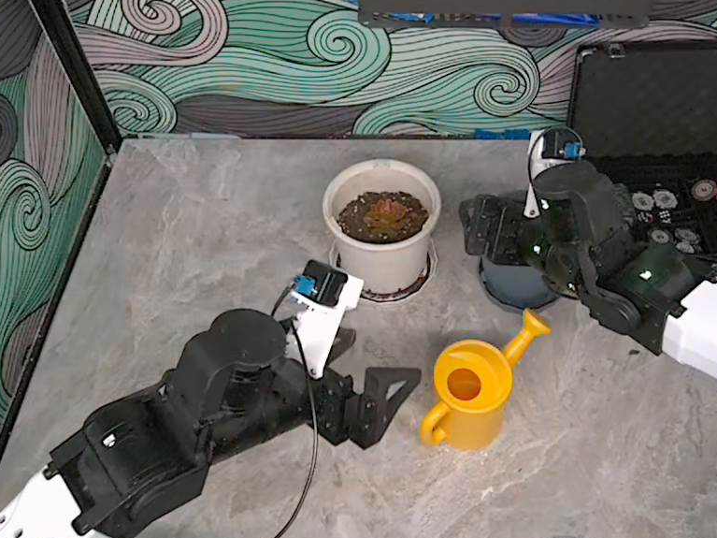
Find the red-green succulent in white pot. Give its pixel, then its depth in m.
(375, 216), 0.979 m
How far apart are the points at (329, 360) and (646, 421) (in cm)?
50.8
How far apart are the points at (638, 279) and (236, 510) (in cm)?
57.7
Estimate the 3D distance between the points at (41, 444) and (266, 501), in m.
0.31
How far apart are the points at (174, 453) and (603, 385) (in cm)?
62.8
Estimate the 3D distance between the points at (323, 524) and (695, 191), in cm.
77.7
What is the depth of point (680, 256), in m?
0.57
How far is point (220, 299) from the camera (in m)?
1.02
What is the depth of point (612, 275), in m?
0.60
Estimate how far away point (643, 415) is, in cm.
90.9
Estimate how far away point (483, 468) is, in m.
0.86
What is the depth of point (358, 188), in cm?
102.3
